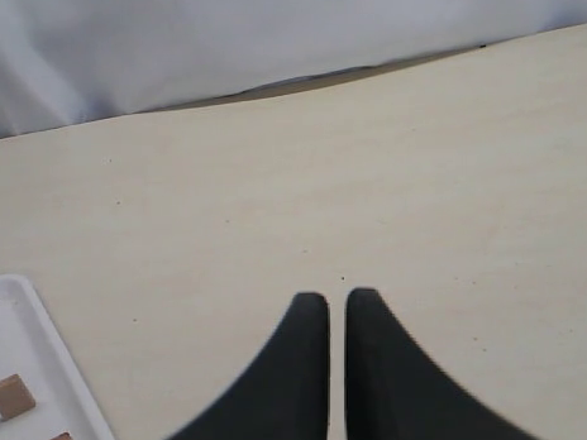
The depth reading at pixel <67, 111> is 675 mm.
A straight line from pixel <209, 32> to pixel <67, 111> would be 181 mm long.
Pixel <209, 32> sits 621 mm from the camera.
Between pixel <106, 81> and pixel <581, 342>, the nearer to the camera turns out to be pixel <581, 342>.
